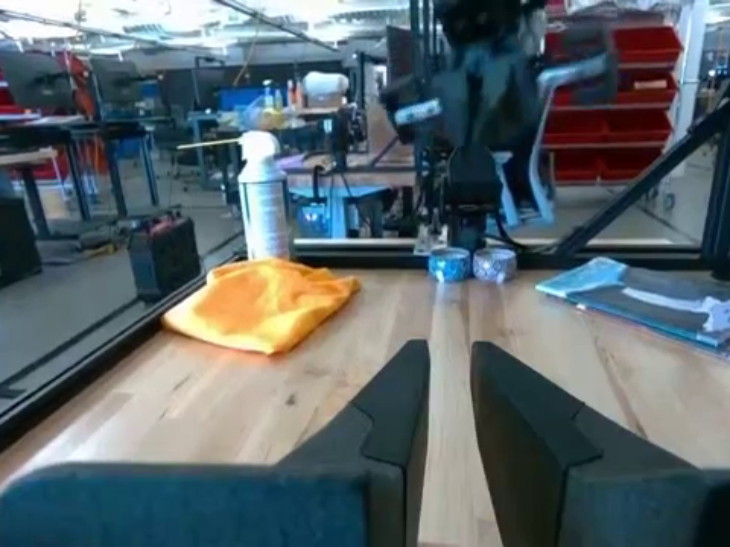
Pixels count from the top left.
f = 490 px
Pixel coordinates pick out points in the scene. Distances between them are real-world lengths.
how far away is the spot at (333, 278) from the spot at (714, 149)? Estimated: 59.3 cm.
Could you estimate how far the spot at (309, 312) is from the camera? The spot at (309, 312) sits about 59.1 cm away.
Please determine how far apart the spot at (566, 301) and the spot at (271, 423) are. Around 41.3 cm, point to point.
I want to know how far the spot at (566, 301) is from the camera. Roughly 63.8 cm.
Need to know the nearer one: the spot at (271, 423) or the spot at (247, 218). The closer one is the spot at (271, 423).
